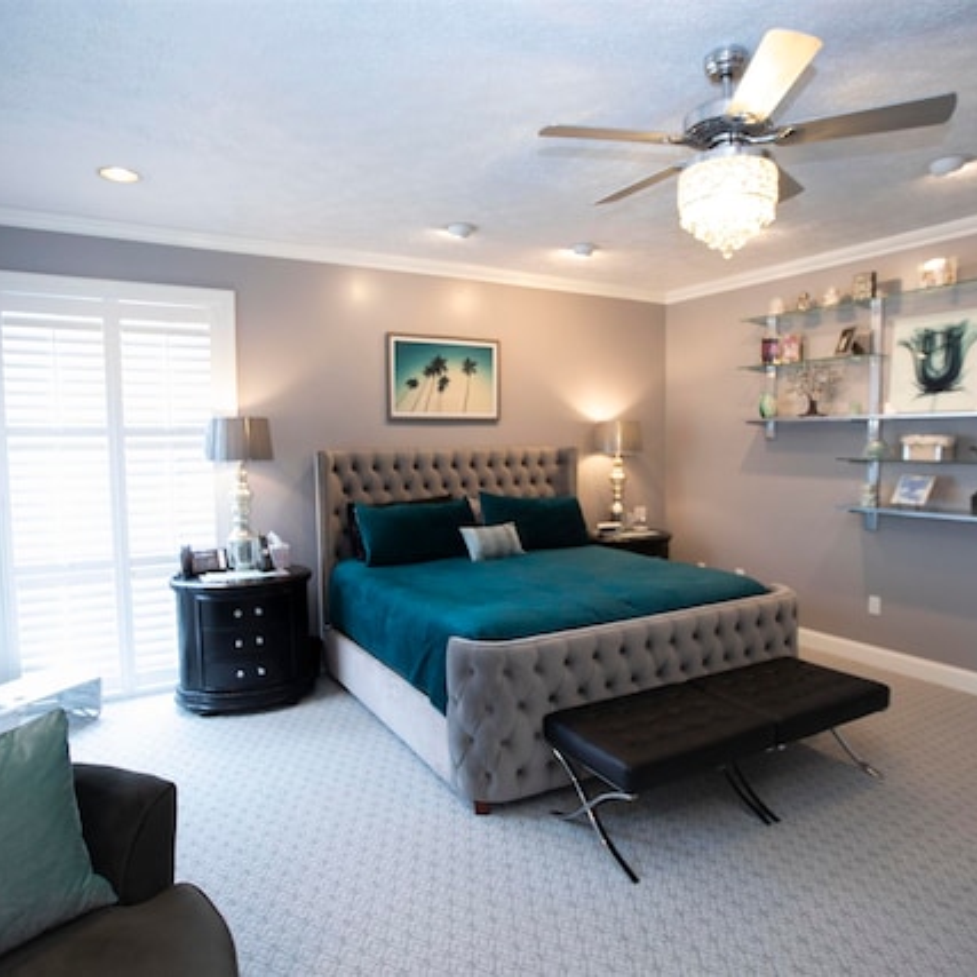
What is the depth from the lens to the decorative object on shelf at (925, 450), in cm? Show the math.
Edge pixels: (900, 446), (955, 448)
Actual size parallel to the image plane ≈ 32.1 cm
Size in the image = √((955 - 900)² + (448 - 446)²) = 55 px
Focal length ≈ 670 px
Depth = focal length · actual size / size in the image = 670 · 32.1 / 55 = 391.0 cm
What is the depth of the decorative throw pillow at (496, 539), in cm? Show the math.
Edge pixels: (464, 543), (519, 536)
Actual size parallel to the image plane ≈ 34.7 cm
Size in the image = √((519 - 464)² + (543 - 536)²) = 55 px
Depth = focal length · actual size / size in the image = 670 · 34.7 / 55 = 422.7 cm
